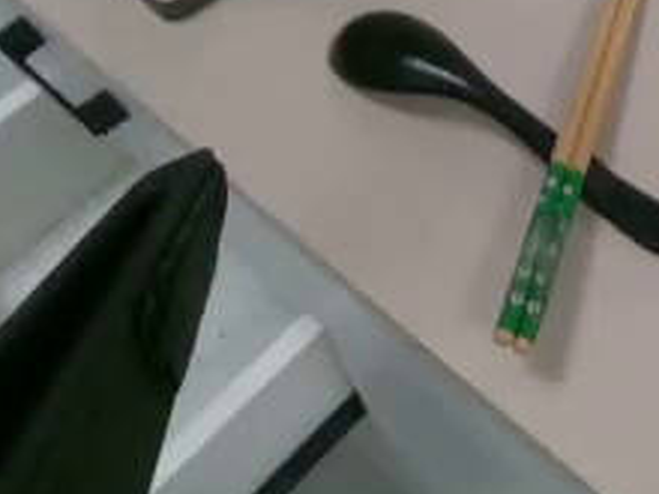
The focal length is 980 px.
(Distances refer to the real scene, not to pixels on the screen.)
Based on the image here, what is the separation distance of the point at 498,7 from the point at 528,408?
0.17m

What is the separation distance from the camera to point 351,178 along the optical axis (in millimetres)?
382

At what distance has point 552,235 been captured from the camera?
1.076 ft

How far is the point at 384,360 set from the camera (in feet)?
1.90

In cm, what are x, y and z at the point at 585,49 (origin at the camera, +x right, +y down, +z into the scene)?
(10.5, -8.1, 38.8)

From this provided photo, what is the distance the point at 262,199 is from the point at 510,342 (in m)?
0.12

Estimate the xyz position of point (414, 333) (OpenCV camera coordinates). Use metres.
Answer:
(0.031, 0.031, 0.352)

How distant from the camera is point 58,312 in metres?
0.10

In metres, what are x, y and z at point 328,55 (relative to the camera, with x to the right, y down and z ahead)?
(0.000, -0.077, 0.400)

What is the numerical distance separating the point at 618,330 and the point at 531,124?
0.274 feet

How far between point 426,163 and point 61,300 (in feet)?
0.95

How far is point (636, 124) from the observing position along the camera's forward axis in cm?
36.9

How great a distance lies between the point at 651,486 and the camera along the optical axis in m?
0.31

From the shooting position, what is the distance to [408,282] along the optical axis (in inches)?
14.16

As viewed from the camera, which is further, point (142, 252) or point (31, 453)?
point (142, 252)

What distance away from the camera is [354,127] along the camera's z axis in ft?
1.28

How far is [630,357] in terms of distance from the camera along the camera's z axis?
0.33 metres

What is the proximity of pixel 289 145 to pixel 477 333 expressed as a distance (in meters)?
0.11
